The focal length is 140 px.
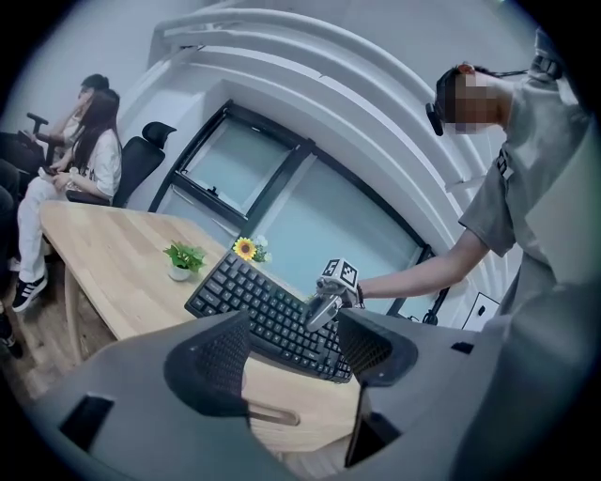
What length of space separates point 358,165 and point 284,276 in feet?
3.668

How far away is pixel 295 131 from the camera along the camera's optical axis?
1.043 metres

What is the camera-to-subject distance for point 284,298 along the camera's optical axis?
0.282m

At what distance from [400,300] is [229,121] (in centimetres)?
248.0

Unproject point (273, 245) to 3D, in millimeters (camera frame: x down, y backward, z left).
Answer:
(35, -1182, 200)

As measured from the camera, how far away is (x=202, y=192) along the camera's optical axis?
1.024 meters

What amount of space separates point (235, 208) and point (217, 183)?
0.940 feet

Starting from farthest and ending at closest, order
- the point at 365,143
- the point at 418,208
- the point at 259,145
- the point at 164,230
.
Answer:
the point at 259,145, the point at 418,208, the point at 365,143, the point at 164,230

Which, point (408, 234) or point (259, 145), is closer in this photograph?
point (259, 145)

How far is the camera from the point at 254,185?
3.693ft

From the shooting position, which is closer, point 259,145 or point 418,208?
point 418,208

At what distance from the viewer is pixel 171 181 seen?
97.9 cm

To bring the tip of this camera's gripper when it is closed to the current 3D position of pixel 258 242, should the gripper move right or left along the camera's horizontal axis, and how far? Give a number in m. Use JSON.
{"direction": "left", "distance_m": 0.173}

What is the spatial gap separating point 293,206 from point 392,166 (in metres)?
0.860

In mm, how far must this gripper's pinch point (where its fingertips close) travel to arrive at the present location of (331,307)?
230

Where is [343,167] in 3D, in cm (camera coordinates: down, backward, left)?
(-65.5, -114.3, -40.4)

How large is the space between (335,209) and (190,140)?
1.448 m

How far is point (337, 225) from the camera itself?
1224 millimetres

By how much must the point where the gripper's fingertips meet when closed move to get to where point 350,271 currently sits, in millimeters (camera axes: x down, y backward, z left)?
(22, -235, -127)

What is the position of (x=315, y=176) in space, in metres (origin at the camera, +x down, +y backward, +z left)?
(-0.573, -1.172, -0.153)

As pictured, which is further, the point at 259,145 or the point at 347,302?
the point at 259,145

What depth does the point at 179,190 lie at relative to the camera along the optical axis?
1.023 metres

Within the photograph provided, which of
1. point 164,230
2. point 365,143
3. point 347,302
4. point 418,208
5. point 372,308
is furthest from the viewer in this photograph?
point 372,308

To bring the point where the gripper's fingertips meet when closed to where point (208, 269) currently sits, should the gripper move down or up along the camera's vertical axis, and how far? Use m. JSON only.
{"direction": "down", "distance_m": 0.044}

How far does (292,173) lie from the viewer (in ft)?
3.535

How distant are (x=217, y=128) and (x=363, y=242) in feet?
5.800

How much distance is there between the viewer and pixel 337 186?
119.9cm
